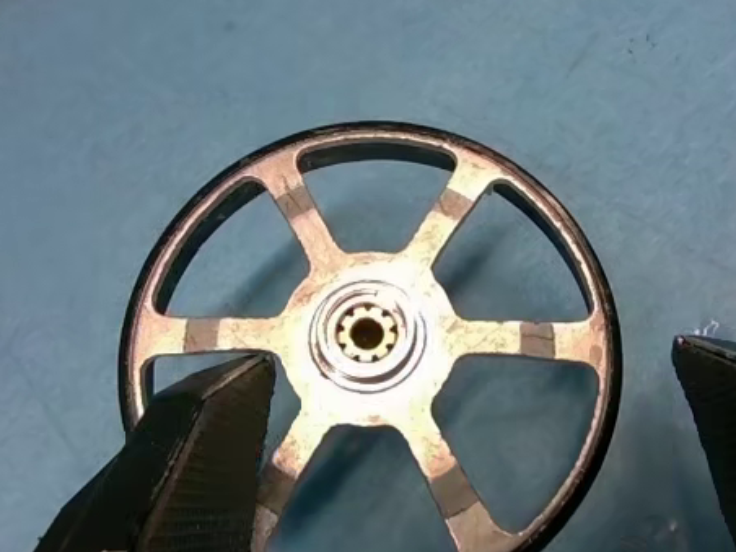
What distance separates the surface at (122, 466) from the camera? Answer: Approximately 2.8 in
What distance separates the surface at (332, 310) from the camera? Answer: Approximately 4.4 in
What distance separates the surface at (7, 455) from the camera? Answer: Approximately 6.5 in
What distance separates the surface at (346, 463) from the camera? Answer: Approximately 5.2 in
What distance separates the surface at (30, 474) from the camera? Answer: Approximately 6.3 in
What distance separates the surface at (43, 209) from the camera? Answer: Approximately 8.2 in
